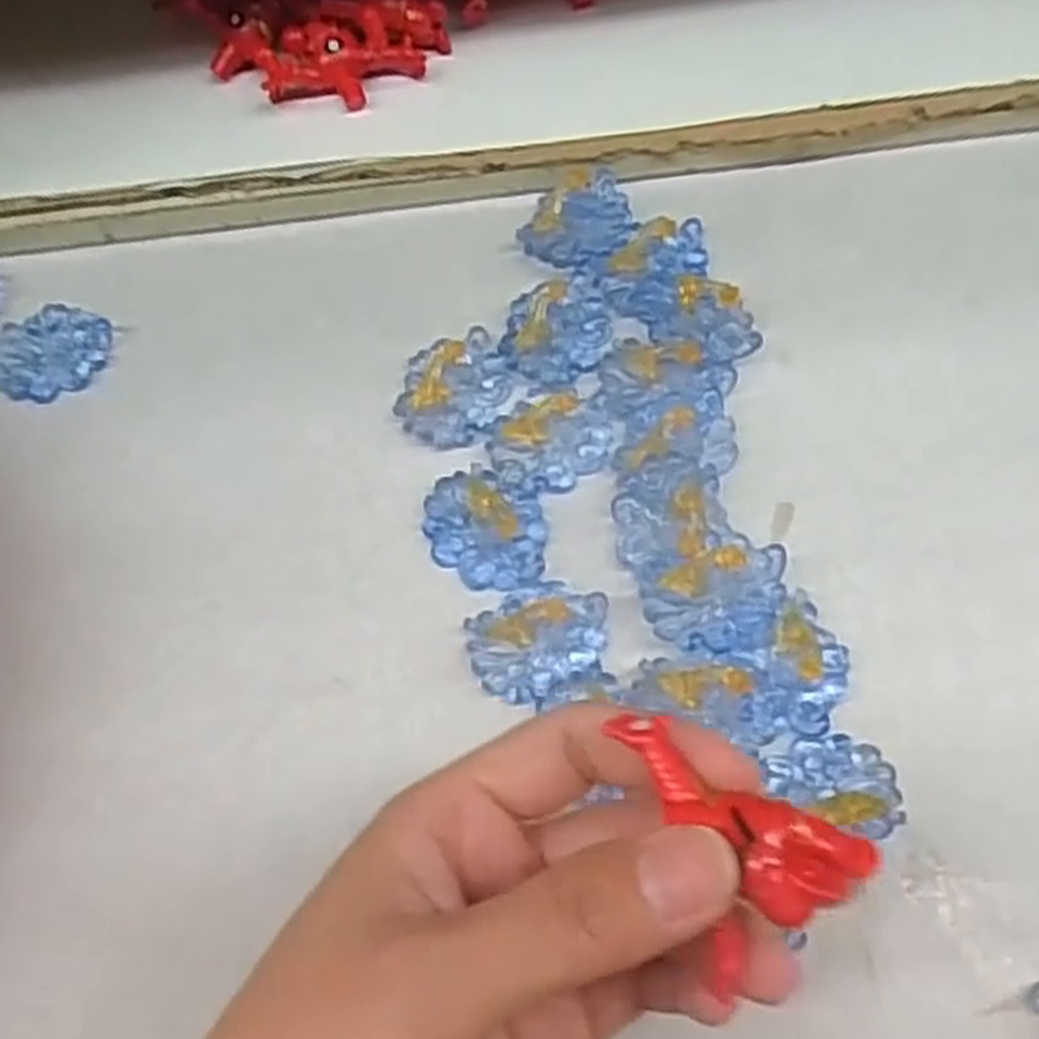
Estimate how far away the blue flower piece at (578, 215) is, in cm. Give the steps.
Opposite edges: (529, 256), (613, 177)
True size ≈ 3.5 cm
Apparent size = √((613 - 529)² + (256 - 177)²) = 115 px
Focal length ≈ 1000 px
Depth = focal length × true size / apparent size = 1000 × 3.5 / 115 = 30.4 cm
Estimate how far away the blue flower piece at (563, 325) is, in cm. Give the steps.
Opposite edges: (502, 336), (613, 336)
True size ≈ 3.3 cm
Apparent size = 613 - 502 = 111 px
Depth = focal length × true size / apparent size = 1000 × 3.3 / 111 = 29.7 cm
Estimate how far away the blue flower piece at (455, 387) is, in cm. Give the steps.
Opposite edges: (401, 424), (506, 361)
True size ≈ 3.6 cm
Apparent size = √((506 - 401)² + (424 - 361)²) = 122 px
Depth = focal length × true size / apparent size = 1000 × 3.6 / 122 = 29.5 cm
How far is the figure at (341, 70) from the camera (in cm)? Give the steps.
Opposite edges: (256, 57), (423, 76)
True size ≈ 5.2 cm
Apparent size = √((423 - 256)² + (76 - 57)²) = 168 px
Depth = focal length × true size / apparent size = 1000 × 5.2 / 168 = 31.0 cm
